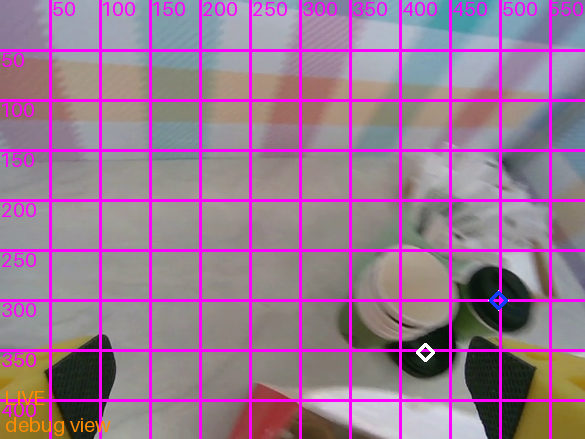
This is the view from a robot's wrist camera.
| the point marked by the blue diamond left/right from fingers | 254 mm to the right. |
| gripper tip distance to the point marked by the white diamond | 449 mm. |
